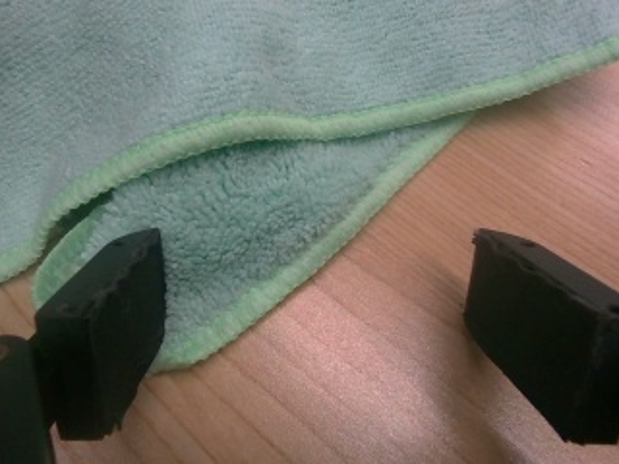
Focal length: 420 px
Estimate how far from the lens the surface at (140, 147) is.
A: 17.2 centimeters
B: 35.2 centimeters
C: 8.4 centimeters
C: 8.4 centimeters
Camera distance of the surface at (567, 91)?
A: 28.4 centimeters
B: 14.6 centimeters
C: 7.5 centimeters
B: 14.6 centimeters
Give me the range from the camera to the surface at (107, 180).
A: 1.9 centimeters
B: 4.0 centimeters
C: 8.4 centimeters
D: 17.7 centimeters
C: 8.4 centimeters
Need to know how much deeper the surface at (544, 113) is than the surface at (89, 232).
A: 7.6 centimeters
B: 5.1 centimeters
B: 5.1 centimeters
